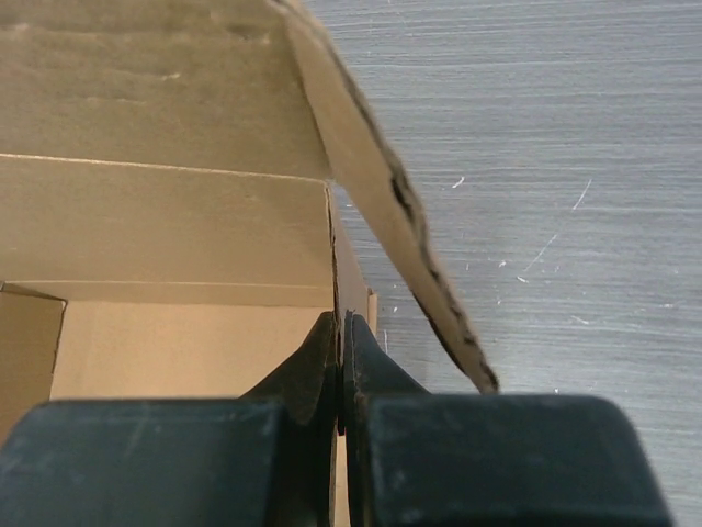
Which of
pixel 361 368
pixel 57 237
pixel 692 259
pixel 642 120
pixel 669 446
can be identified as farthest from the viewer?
pixel 642 120

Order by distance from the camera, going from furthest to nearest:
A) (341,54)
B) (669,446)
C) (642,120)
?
(341,54), (642,120), (669,446)

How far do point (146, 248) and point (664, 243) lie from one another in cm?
34.4

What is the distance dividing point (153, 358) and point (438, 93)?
315 mm

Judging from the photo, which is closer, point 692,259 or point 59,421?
point 59,421

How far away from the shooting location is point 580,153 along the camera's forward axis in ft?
1.09

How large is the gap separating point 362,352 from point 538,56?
0.35 meters

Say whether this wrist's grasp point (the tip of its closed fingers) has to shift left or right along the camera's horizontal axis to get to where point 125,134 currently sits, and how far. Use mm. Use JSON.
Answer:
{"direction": "left", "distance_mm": 59}

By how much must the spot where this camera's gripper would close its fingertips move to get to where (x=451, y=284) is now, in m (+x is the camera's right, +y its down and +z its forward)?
(0.082, -0.006, 0.173)

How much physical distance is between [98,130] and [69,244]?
4.77 inches

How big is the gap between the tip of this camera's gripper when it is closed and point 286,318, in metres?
0.18

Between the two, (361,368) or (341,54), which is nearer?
(361,368)

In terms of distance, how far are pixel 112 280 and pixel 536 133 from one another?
0.33 meters

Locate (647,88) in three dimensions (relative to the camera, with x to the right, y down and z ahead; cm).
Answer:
(23.9, -14.2, 33.6)

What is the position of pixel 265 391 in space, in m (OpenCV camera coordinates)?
(-0.015, 0.023, 0.082)

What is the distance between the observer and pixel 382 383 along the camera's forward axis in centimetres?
8.5

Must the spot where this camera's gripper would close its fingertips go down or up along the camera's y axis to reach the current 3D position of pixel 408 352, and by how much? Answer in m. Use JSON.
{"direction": "down", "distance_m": 0.044}

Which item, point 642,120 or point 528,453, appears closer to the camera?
point 528,453

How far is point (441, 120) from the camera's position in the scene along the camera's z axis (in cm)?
35.4

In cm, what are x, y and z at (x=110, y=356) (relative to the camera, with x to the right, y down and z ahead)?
(-18.6, 6.9, 33.8)

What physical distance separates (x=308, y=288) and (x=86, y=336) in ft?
0.67

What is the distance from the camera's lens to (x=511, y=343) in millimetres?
307

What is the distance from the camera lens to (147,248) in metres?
0.21

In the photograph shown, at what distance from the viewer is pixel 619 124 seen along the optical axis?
1.091ft

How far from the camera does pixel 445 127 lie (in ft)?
1.15

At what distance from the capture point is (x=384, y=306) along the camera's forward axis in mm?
325

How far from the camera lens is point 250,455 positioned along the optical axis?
33mm
